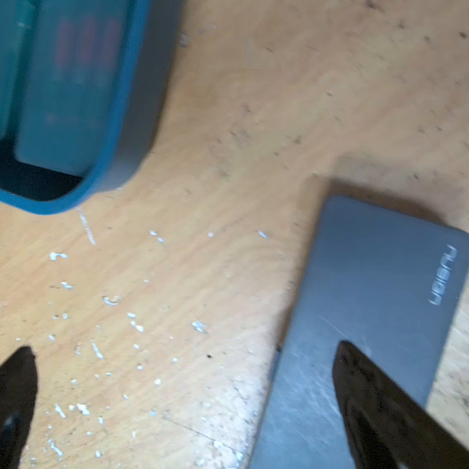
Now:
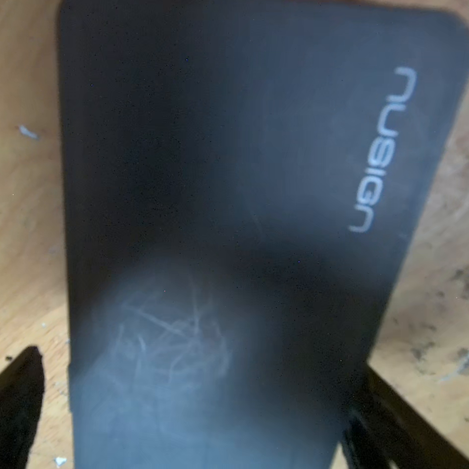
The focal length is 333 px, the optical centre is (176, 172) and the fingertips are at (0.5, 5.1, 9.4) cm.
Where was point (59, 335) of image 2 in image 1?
[246, 347]
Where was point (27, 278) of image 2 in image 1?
[238, 307]
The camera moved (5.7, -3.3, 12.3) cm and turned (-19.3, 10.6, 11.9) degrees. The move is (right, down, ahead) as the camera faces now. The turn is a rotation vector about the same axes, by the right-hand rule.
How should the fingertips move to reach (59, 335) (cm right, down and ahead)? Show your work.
Same point in image 1: (246, 347)
Lens distortion: small
Corrected for the turn = (246, 347) rotated by (19.3, -10.6, -11.9) degrees = (199, 210)
Disparity in x = 199 − 59 = 140 px
Pixels from centre = 199 − 176 = 23 px
Depth = (focal length × move right − pixels from centre × move ahead) / disparity = (333 × 5.7 − 23 × 12.3) / 140 = (1898.1 − 282.9) / 140 = 1615.2 / 140 = 11.5 cm
Right of the camera ≈ -4.1 cm
Down from the camera ≈ 5.3 cm
Offset = (right, down, depth) − fingertips = (-4.1, 5.3, 11.5) − (0.5, 5.1, 9.4) = (-4.6, 0.2, 2.1) cm
Would the fingertips close on that exact spot? no
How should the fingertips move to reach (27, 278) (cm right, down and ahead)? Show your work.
Same point in image 1: (238, 307)
Lens distortion: small
Corrected for the turn = (238, 307) rotated by (19.3, -10.6, -11.9) degrees = (187, 179)
Disparity in x = 187 − 27 = 160 px
Pixels from centre = 187 − 176 = 11 px
Depth = (focal length × move right − pixels from centre × move ahead) / disparity = (333 × 5.7 − 11 × 12.3) / 160 = (1898.1 − 135.3) / 160 = 1762.8 / 160 = 11.0 cm
Right of the camera ≈ -4.9 cm
Down from the camera ≈ 3.3 cm
Offset = (right, down, depth) − fingertips = (-4.9, 3.3, 11.0) − (0.5, 5.1, 9.4) = (-5.4, -1.8, 1.6) cm
Would the fingertips close on that exact spot? no
